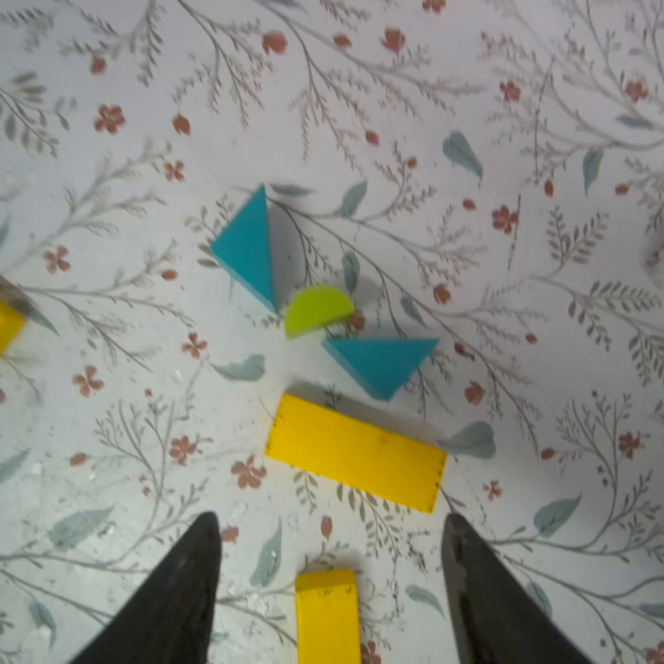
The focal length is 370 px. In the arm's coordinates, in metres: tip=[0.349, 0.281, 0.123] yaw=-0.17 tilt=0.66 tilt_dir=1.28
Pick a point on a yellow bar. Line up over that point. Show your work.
Yellow bar: pixel (319, 441)
Going straight down, the gripper lands at: (316, 476)
Gap right in the image ≈ 0.001 m
Gap up in the image ≈ 0.015 m
Image right, in the arm's axes = (cos(yaw), sin(yaw)) = (cos(-0.17), sin(-0.17)) = (0.986, -0.169)
Image up, in the arm's axes = (-sin(yaw), cos(yaw)) = (0.169, 0.986)
Move = gap right × image right + gap up × image up = 0.001 × (0.986, -0.169) + 0.015 × (0.169, 0.986) = (0.004, 0.015) m
New position = tip + move = (0.349, 0.281) + (0.004, 0.015) = (0.353, 0.296) m
Length of the move = √(0.004² + 0.015²) = 0.016 m
Already lined up (within 0.02 m)? 0.016 < 0.02, so yes
